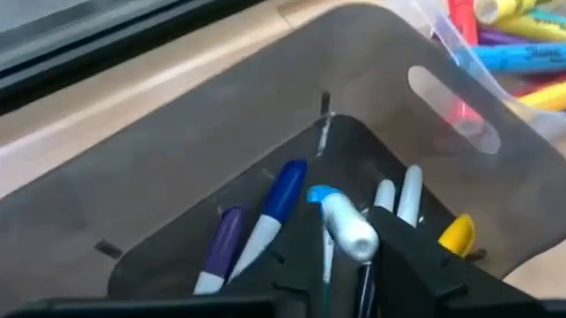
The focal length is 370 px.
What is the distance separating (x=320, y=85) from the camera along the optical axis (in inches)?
8.59

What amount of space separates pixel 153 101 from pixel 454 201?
0.658 feet

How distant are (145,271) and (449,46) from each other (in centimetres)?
19.4

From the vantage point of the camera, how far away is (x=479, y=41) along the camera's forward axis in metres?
0.24

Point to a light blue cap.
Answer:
(320, 193)

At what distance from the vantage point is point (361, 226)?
0.09m

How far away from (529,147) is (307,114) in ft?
0.41

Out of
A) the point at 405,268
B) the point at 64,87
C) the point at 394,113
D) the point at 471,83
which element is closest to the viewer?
the point at 405,268

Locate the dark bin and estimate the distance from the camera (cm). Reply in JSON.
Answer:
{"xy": [176, 176], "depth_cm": 19.6}

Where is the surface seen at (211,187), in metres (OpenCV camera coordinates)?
(-0.040, 0.017, 0.220)

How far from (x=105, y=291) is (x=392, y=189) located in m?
0.16

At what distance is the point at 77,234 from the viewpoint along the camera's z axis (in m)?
0.18

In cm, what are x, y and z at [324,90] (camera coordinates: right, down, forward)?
(2.5, -4.1, 22.2)

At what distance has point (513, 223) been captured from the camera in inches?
6.55

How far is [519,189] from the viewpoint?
0.16 metres

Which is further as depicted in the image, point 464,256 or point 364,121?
point 364,121

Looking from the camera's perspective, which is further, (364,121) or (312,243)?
(364,121)

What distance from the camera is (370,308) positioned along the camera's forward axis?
0.568 ft

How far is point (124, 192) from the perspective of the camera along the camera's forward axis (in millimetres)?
182
